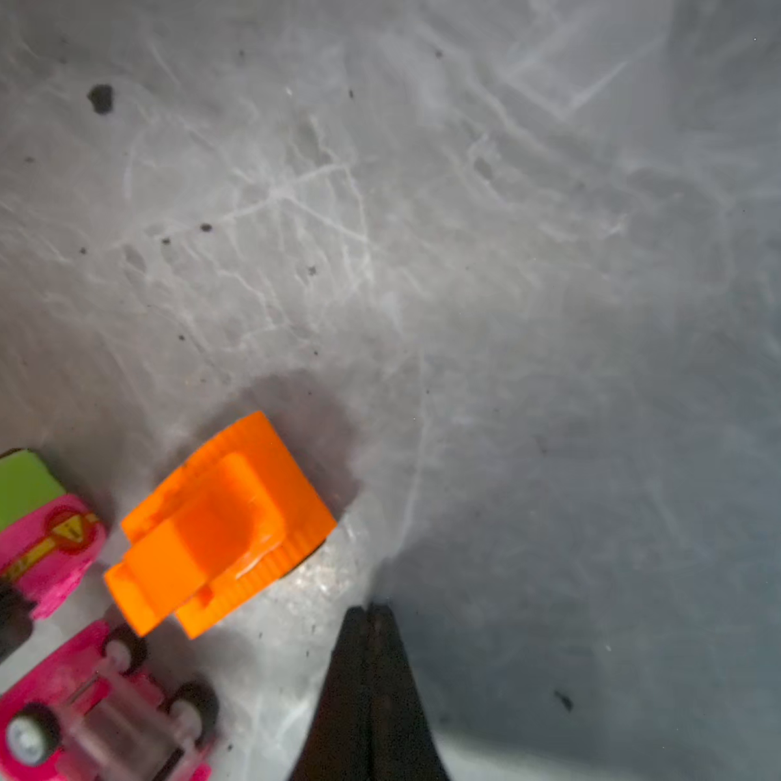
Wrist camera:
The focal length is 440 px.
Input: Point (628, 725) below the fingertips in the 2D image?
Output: yes
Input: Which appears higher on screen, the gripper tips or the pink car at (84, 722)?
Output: the gripper tips
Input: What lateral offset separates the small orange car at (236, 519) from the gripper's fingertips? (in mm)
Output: 23 millimetres to the left
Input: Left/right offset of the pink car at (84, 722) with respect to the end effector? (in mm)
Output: 60 millimetres to the left
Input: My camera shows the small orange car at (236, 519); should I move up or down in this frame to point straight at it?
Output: up
